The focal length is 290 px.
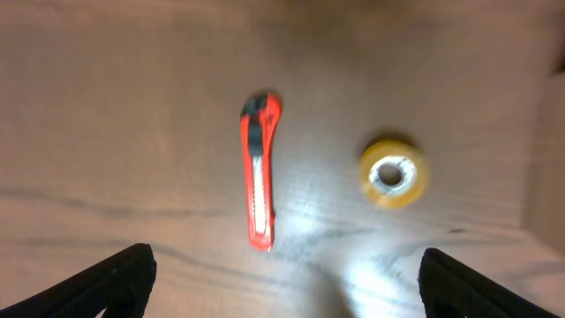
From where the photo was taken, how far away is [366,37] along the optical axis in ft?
0.797

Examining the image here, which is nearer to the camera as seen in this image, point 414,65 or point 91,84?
point 414,65

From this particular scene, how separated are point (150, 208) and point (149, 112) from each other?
0.103m

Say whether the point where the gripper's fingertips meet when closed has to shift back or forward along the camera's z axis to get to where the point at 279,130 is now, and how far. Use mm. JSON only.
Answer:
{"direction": "forward", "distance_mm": 175}

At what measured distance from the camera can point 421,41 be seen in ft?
0.776

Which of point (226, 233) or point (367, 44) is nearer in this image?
point (367, 44)

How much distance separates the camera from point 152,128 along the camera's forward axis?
292 millimetres

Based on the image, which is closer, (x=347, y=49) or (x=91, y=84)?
(x=347, y=49)

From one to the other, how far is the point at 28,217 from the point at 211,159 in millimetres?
249

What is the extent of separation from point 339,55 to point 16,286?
1.572 ft

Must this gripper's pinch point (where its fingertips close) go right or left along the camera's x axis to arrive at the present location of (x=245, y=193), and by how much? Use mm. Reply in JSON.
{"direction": "left", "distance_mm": 38}

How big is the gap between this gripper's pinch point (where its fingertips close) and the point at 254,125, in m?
0.181

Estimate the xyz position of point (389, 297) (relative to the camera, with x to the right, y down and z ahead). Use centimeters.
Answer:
(10.4, 13.7, 28.4)

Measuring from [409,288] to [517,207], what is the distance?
12.2cm

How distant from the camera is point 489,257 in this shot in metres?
0.260

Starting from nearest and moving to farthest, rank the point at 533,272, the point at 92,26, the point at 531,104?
the point at 531,104 < the point at 533,272 < the point at 92,26

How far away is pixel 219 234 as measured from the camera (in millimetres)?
302

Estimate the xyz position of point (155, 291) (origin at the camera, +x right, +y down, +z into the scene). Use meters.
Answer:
(-0.150, 0.152, 0.329)

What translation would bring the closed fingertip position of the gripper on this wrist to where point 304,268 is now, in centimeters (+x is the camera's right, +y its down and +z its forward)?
(2.1, 7.7, 19.8)

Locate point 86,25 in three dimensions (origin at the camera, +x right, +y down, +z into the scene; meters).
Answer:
(-0.199, -0.134, 0.283)

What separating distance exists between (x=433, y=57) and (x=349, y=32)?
74 mm

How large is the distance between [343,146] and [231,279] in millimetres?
187

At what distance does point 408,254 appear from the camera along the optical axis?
27.3cm

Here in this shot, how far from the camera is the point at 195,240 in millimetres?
308

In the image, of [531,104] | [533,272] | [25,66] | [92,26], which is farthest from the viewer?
[25,66]

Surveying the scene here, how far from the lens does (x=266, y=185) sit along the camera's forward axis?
274 millimetres

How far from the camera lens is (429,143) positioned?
0.251 meters
